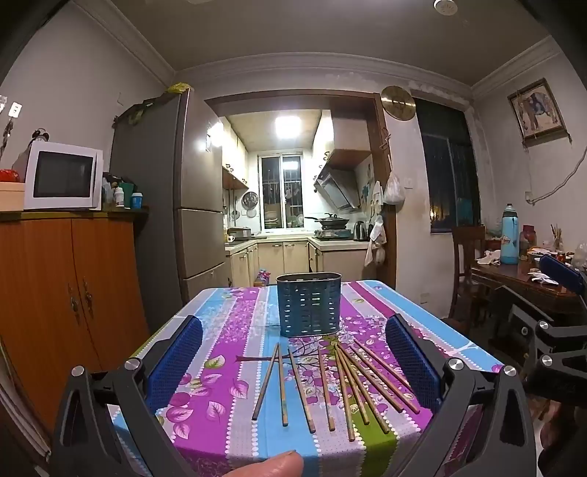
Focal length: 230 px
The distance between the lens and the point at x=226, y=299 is 79.0 cm.
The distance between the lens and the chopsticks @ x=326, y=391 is 31.0 cm.
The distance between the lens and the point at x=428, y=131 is 165.8 cm.
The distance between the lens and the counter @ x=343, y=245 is 195.3 cm.
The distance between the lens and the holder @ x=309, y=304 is 49.9 cm.
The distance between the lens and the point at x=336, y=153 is 199.7 cm.
